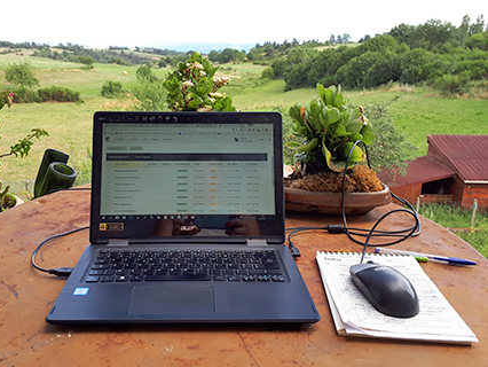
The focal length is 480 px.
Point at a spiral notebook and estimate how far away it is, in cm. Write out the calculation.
Location: (378, 322)
Edge pixels: (321, 276), (477, 338)
Span in pixels = sqrt((477 - 321)^2 + (338 - 276)^2) = 168 px
Real span: about 19.8 cm
Distance = focal length * real span / span in pixels = 480 * 19.8 / 168 = 56.6 cm
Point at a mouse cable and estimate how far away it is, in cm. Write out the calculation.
Location: (363, 231)
Edge pixels: (286, 228), (417, 216)
Span in pixels = sqrt((417 - 286)^2 + (228 - 216)^2) = 132 px
Real span: about 22.6 cm
Distance = focal length * real span / span in pixels = 480 * 22.6 / 132 = 82.2 cm
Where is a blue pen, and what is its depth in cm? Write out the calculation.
Location: (429, 257)
Edge pixels: (375, 249), (475, 264)
Span in pixels = sqrt((475 - 375)^2 + (264 - 249)^2) = 101 px
Real span: about 15.0 cm
Distance = focal length * real span / span in pixels = 480 * 15.0 / 101 = 71.3 cm
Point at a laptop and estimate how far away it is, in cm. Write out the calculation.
Location: (186, 224)
Edge pixels: (50, 322), (280, 143)
Span in pixels = sqrt((280 - 50)^2 + (322 - 143)^2) = 291 px
Real span: about 44.3 cm
Distance = focal length * real span / span in pixels = 480 * 44.3 / 291 = 73.1 cm
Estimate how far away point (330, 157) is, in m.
0.873
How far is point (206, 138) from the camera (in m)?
0.758
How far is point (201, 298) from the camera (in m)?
0.596
